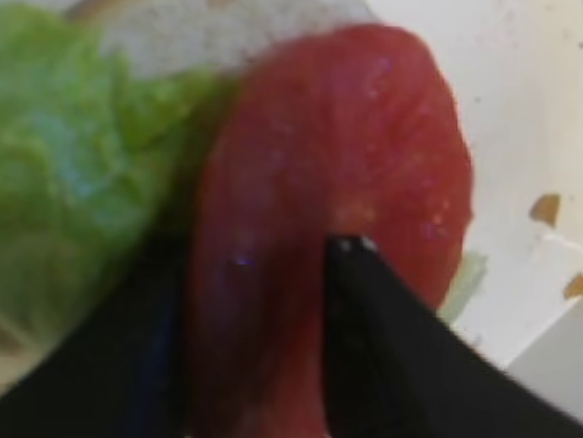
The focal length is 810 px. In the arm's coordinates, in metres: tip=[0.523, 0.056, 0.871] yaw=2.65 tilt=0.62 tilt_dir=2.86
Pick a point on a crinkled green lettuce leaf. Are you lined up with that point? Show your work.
Crinkled green lettuce leaf: pixel (15, 152)
Spot straight below the gripper: (261, 294)
Error right in the image ≈ -0.034 m
Error up in the image ≈ 0.027 m
Image right, in the arm's axes = (cos(yaw), sin(yaw)) = (cos(2.65), sin(2.65)) = (-0.882, 0.472)
Image up, in the arm's axes = (-sin(yaw), cos(yaw)) = (-0.472, -0.882)
Move = error right · image right + error up · image up = -0.034 · (-0.882, 0.472) + 0.027 · (-0.472, -0.882) = (0.017, -0.040) m
Goal = tip + move = (0.523, 0.056) + (0.017, -0.040) = (0.540, 0.016) m
Length of the move = √(0.017² + (-0.040)²) = 0.043 m
Lined up (within 0.02 m)? 0.043 ≥ 0.02, so no
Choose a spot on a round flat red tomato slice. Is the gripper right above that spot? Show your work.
Round flat red tomato slice: pixel (326, 219)
Spot straight below the gripper: (261, 294)
Error right in the image ≈ 0.010 m
Error up in the image ≈ 0.012 m
Image right, in the arm's axes = (cos(yaw), sin(yaw)) = (cos(2.65), sin(2.65)) = (-0.882, 0.472)
Image up, in the arm's axes = (-sin(yaw), cos(yaw)) = (-0.472, -0.882)
Move = error right · image right + error up · image up = 0.010 · (-0.882, 0.472) + 0.012 · (-0.472, -0.882) = (-0.014, -0.006) m
Goal = tip + move = (0.523, 0.056) + (-0.014, -0.006) = (0.509, 0.050) m
Length of the move = √((-0.014)² + (-0.006)²) = 0.015 m
Lined up (within 0.02 m)? 0.015 < 0.02, so yes
